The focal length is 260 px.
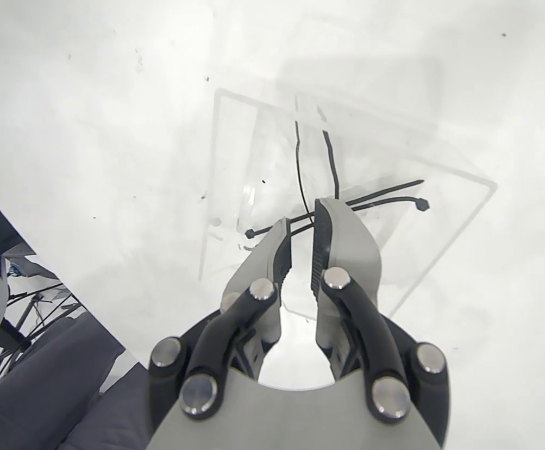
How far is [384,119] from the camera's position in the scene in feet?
0.353

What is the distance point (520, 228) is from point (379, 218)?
0.069 meters

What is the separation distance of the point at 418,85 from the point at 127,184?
16.5cm

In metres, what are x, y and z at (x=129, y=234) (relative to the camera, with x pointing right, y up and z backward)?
(-0.101, -0.007, -0.190)

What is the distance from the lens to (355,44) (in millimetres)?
96

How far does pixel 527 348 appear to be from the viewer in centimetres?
15.9

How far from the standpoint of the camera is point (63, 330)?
2.417ft

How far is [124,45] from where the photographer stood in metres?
0.117

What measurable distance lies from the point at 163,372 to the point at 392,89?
12.5 centimetres

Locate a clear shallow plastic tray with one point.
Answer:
(471,174)

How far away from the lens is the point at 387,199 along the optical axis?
0.415 feet

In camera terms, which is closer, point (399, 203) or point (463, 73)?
point (463, 73)

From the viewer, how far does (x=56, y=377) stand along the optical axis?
0.619 m

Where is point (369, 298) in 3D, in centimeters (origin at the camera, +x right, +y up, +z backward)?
(3.1, -2.3, -8.0)

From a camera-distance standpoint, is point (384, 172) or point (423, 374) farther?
point (384, 172)

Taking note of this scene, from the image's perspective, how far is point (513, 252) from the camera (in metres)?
0.125

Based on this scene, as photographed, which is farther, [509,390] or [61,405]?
[61,405]

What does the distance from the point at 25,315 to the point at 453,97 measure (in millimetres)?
2624
